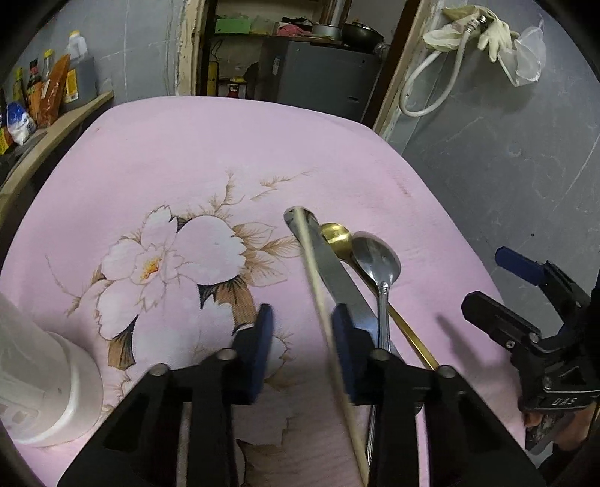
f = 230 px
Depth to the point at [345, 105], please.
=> About 99.7cm
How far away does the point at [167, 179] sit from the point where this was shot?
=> About 16.1cm
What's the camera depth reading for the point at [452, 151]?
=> About 61.1cm
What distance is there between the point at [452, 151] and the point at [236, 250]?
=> About 80.8cm
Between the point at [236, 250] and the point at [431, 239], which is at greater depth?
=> The point at [431, 239]
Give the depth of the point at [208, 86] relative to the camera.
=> About 113.3cm
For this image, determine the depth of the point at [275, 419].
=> About 8.9cm
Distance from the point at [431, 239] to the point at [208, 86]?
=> About 161.3cm
